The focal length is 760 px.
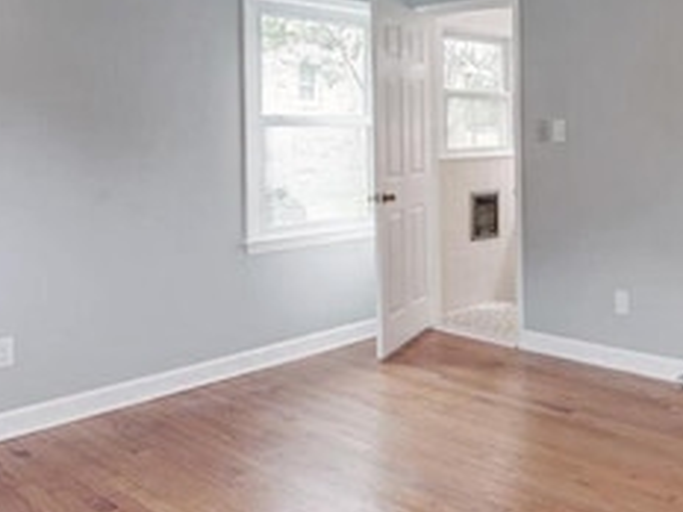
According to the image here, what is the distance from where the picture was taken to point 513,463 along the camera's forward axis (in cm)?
306

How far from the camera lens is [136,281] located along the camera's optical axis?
13.8 feet

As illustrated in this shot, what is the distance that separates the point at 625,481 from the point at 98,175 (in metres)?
2.76

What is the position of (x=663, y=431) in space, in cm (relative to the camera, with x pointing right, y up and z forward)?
(137, -76, 316)

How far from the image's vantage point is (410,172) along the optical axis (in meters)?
4.79

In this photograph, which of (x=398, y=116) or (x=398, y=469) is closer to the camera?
(x=398, y=469)

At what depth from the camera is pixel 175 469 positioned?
3.42 m

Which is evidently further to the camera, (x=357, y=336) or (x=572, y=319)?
(x=357, y=336)

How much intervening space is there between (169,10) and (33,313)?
1.53 meters

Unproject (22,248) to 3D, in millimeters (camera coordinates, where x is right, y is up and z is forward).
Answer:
(-1309, 77, 3893)

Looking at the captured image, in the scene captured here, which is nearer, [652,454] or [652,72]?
[652,454]

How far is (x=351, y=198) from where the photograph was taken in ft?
16.2

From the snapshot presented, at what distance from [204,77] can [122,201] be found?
74 centimetres

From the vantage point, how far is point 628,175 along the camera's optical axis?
377 cm

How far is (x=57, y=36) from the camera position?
12.5ft

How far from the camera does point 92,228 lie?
4049 millimetres

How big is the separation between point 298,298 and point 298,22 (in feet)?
5.31

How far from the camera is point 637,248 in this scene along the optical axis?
12.4ft

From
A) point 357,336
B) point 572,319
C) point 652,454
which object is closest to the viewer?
point 652,454

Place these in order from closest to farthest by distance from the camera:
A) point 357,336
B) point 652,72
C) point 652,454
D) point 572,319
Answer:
point 652,454 → point 652,72 → point 572,319 → point 357,336

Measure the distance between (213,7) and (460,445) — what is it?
8.45ft

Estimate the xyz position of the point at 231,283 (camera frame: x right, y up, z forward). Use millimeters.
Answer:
(-529, -120, 4495)

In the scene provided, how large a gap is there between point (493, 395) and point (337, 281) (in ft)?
4.68
